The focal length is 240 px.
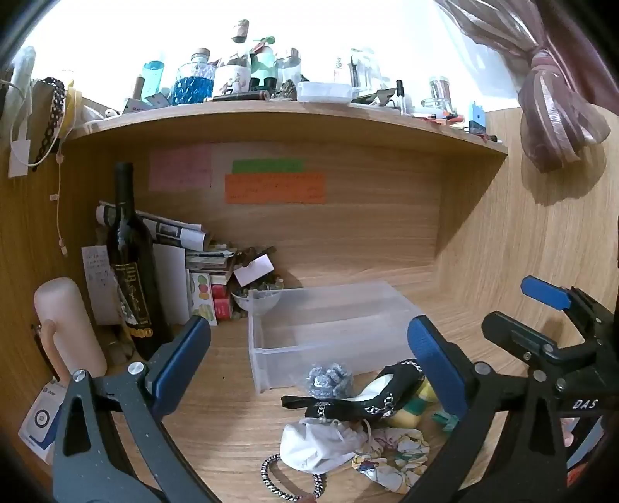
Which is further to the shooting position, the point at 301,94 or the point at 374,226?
the point at 374,226

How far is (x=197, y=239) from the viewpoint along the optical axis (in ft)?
1.14

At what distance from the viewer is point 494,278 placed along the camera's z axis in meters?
0.38

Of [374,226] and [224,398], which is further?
[374,226]

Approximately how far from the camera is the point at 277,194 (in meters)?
0.48

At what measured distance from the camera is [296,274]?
0.54m

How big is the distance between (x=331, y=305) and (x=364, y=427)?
25.9cm

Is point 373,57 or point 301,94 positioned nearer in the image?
point 301,94

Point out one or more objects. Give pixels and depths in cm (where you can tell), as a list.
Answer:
- clear plastic bin (329, 329)
- cluttered shelf (294, 112): 24.6 cm
- pink cylinder (68, 329)
- white cloth bag (317, 445): 15.4 cm
- dark wine bottle (130, 271): 24.5 cm
- floral scrunchie (395, 457)

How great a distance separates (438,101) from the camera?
40.2 cm

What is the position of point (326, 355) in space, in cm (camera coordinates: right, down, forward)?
(2.2, 13.1, 27.4)

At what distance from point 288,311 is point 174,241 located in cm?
23.1

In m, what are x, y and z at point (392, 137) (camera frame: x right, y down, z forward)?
(0.144, -0.194, 0.358)

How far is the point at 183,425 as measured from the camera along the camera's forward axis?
194mm

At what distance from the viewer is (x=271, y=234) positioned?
1.649ft

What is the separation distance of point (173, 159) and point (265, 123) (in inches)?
9.75

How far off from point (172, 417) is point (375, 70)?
708mm

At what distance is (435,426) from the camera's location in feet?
0.65
